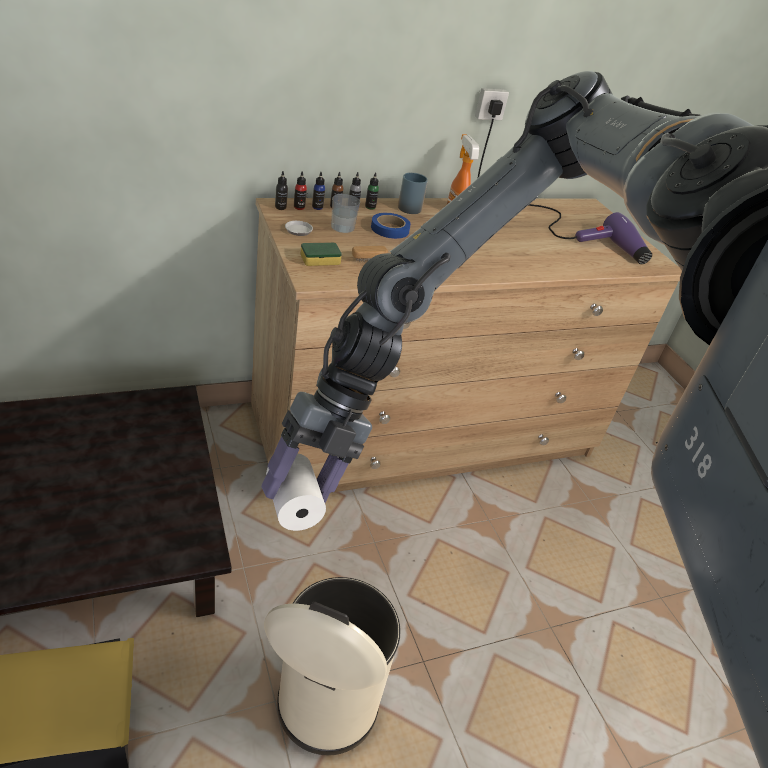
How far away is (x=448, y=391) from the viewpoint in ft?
6.764

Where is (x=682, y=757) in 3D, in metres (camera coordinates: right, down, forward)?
(0.751, 0.940, 1.732)

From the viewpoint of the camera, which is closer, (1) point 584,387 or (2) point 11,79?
(2) point 11,79

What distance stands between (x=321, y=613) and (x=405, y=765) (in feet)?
2.129

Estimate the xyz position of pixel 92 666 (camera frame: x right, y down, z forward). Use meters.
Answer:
(-0.632, 0.612, 1.491)

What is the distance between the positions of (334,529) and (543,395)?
79.0cm

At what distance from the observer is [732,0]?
2.120 meters

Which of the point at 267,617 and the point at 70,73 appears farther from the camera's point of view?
the point at 70,73

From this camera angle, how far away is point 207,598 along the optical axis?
70.28 inches

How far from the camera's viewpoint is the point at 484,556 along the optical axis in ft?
6.990

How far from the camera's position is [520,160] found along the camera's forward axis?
782mm

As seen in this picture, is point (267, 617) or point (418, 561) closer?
point (267, 617)

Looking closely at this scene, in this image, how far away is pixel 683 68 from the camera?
2218mm

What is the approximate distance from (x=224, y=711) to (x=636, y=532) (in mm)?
1423

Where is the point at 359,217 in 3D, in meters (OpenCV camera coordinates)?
(-0.072, -0.488, 2.018)

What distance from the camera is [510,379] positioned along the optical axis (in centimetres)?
211.8

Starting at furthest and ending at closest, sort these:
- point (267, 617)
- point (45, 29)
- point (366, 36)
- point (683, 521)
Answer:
point (366, 36) > point (45, 29) > point (267, 617) > point (683, 521)

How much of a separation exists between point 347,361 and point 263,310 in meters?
1.376

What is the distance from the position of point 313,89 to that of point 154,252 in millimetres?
659

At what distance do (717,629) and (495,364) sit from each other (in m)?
1.679

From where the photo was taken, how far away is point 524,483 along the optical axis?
7.896 feet

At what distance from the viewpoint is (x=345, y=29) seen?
1.812 meters

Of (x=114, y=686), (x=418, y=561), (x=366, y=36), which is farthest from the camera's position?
(x=418, y=561)
